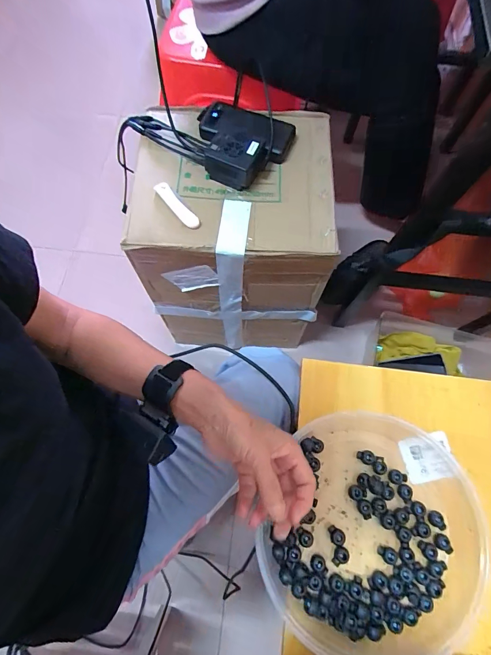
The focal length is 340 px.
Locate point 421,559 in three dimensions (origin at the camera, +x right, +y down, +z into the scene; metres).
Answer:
(0.186, 0.244, 0.362)

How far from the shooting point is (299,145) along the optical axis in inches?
23.68

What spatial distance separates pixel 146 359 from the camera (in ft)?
1.168

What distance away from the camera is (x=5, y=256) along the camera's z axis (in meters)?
0.279

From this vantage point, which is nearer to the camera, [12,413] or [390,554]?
[12,413]

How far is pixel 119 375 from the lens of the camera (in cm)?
35.3

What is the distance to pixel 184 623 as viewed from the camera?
728 mm

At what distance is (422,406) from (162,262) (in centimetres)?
43.5

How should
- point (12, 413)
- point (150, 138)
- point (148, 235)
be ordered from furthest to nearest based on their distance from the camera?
1. point (150, 138)
2. point (148, 235)
3. point (12, 413)

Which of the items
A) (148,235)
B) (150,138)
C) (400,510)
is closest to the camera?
(400,510)

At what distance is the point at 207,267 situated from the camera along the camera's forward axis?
56.5 centimetres

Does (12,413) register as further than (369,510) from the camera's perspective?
No

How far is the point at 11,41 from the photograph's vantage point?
144.0cm

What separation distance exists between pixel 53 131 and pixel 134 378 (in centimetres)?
177.3

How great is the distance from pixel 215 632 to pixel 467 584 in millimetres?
597

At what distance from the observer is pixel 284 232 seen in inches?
20.77

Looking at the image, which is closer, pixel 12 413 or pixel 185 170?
pixel 12 413

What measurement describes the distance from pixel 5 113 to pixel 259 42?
64.44 inches

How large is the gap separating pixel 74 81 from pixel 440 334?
5.703ft

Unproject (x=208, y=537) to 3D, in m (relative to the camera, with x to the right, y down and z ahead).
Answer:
(-0.087, 0.502, 0.820)

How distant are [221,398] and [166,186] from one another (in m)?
0.372

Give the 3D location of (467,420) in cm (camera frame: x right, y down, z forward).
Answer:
(27.5, 11.6, 42.7)

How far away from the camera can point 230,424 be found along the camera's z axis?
1.017 ft
